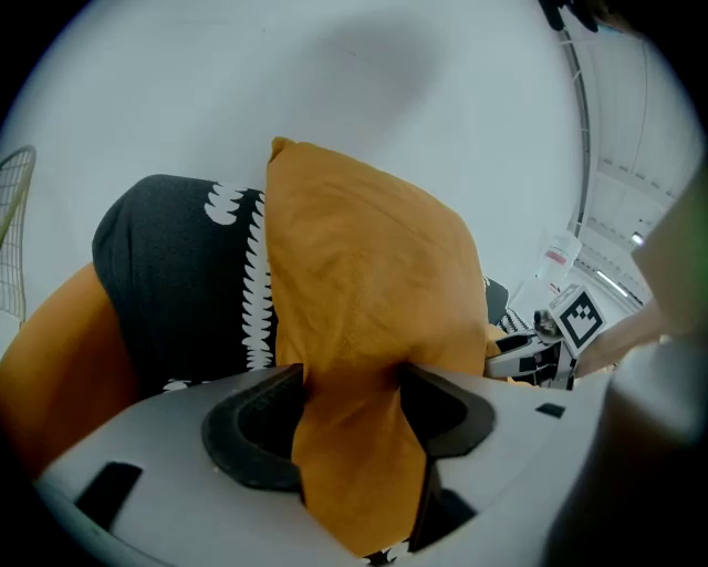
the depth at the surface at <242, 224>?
19.8cm.

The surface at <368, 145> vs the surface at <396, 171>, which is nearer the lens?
Looks like the surface at <368, 145>.

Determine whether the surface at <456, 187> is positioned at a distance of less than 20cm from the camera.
No

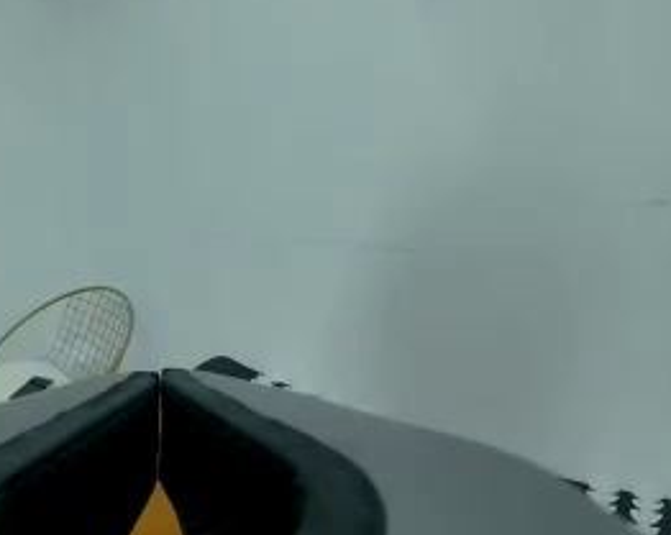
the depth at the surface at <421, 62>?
60.4cm.

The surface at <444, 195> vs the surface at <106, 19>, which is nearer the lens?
Looks like the surface at <444, 195>.

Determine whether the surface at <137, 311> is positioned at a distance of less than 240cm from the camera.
Yes

